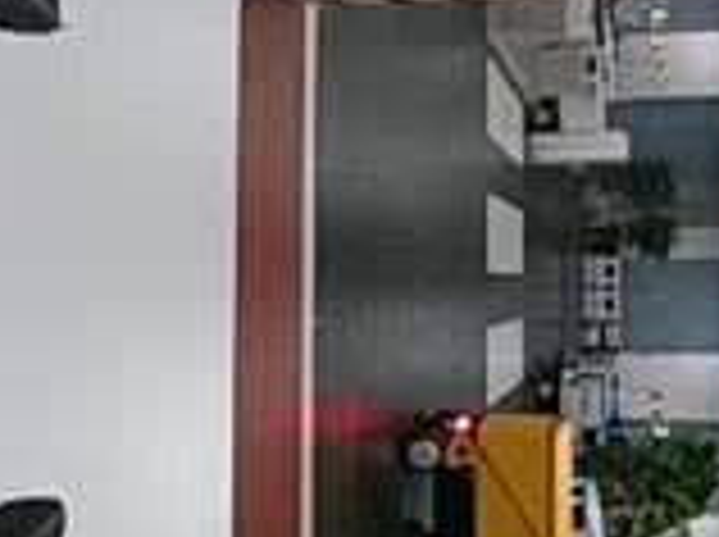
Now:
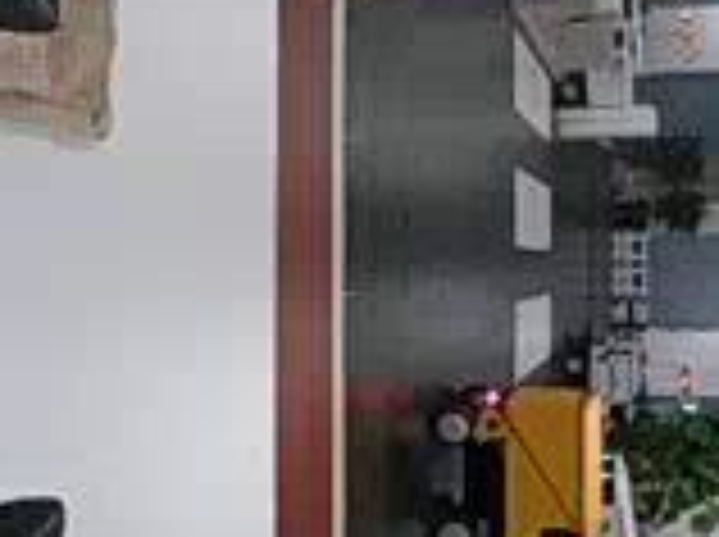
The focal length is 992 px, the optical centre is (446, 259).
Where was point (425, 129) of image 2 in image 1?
[397, 155]
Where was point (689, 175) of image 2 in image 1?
[660, 200]
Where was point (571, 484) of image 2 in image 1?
[541, 510]
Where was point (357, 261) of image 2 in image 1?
[326, 284]
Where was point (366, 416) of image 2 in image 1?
[335, 442]
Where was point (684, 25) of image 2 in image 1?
[656, 51]
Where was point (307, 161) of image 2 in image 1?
[278, 188]
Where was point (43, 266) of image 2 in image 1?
out of view
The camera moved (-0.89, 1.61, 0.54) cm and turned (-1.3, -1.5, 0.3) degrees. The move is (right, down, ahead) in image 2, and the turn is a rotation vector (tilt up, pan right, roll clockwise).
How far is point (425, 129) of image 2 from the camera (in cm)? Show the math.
In image 1: (397, 155)
Lens distortion: small
Without the rotation = (397, 155) rotated by (1.3, 1.5, -0.3) degrees = (422, 132)
Parallax in x = 422 - 425 = -3 px, too small to triangulate
Estimated depth ~ 440.5 cm
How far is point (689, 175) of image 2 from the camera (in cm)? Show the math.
In image 1: (660, 200)
Lens distortion: small
Without the rotation = (660, 200) rotated by (1.3, 1.5, -0.3) degrees = (687, 176)
Parallax in x = 687 - 689 = -2 px, too small to triangulate
Estimated depth ~ 1106.8 cm
